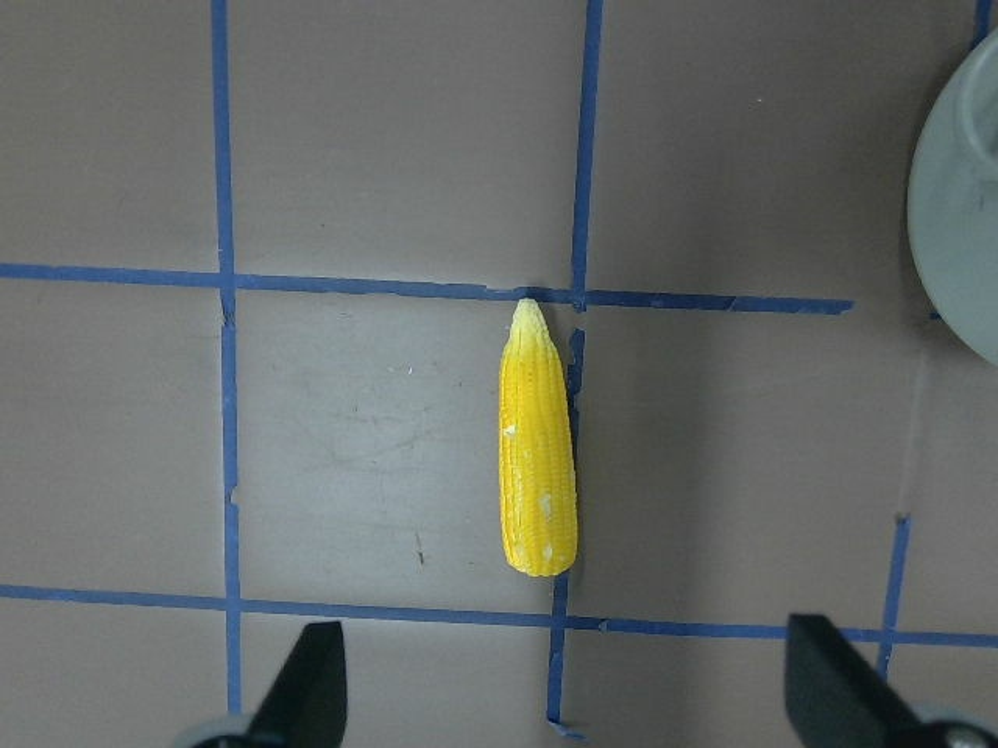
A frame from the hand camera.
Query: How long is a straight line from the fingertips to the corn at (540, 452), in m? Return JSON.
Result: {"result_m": 0.298}
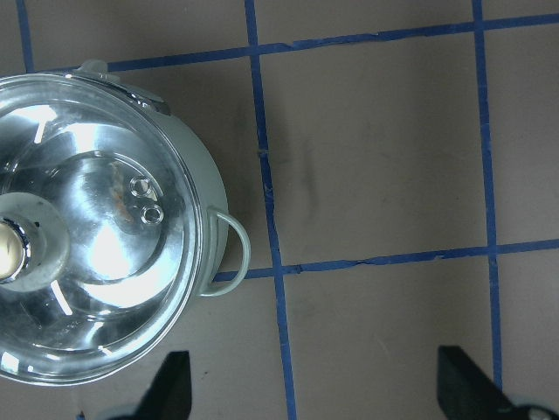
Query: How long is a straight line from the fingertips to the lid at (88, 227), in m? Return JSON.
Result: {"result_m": 0.322}
